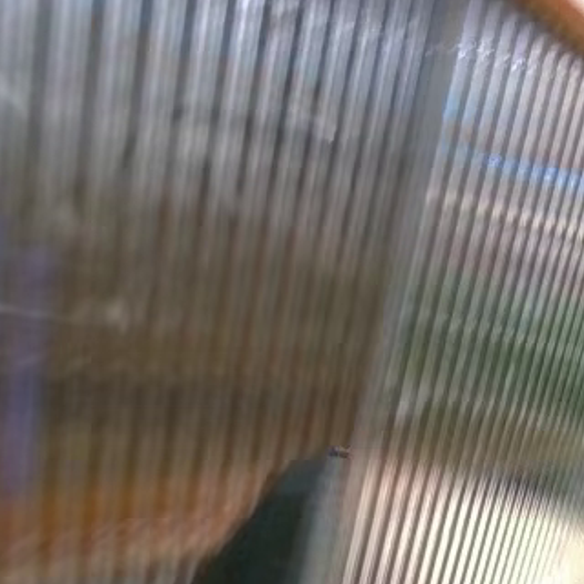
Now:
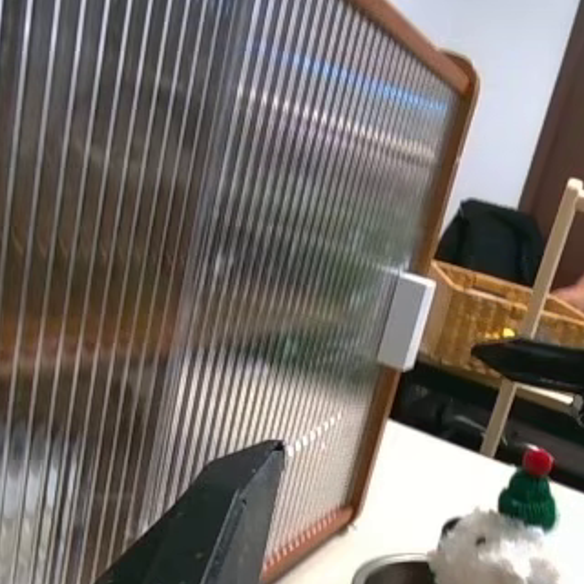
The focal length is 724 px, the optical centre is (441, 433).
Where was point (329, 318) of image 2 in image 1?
[555, 457]
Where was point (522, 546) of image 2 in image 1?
out of view
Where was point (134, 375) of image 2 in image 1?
hidden
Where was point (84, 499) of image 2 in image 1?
out of view
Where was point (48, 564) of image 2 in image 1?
out of view
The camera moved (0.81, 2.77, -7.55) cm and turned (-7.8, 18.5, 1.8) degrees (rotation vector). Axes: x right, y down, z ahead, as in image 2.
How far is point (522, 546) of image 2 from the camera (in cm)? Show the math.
In image 1: out of view, so can't triangulate
Estimated depth: about 35.3 cm
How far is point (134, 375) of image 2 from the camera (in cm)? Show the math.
In image 1: hidden, so can't triangulate
Estimated depth: about 23.2 cm
